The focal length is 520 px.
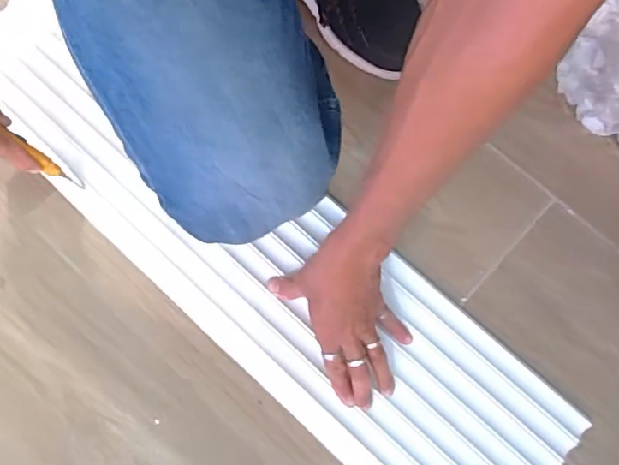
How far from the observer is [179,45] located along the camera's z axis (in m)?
0.28

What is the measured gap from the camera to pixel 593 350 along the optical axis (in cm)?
57.7

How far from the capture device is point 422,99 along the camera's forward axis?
30.3cm

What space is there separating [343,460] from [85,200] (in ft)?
1.26

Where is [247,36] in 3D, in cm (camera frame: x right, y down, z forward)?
(-3.5, -10.7, 28.6)

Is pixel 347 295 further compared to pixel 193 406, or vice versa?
pixel 193 406

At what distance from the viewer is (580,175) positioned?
0.63 meters

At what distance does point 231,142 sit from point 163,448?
368 mm

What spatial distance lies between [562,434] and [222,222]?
1.396 feet

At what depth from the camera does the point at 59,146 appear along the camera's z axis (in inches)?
22.17

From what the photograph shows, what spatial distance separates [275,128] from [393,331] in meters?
0.32

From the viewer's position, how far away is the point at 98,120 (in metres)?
0.57

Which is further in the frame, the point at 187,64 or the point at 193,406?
the point at 193,406

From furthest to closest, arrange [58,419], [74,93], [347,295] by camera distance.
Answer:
[74,93] → [58,419] → [347,295]

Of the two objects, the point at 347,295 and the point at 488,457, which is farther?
the point at 488,457

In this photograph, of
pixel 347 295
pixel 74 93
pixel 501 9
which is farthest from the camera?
pixel 74 93

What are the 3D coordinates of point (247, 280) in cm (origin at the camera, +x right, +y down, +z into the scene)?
(-6.6, 5.1, 54.6)

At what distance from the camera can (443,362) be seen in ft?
1.78

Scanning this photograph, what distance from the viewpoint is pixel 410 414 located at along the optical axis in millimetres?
524

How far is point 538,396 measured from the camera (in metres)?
0.55

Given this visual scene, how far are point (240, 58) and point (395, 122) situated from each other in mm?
106

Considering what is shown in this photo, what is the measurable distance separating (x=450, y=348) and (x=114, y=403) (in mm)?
348

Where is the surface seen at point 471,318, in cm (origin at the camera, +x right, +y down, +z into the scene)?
(16.4, 8.9, 55.8)
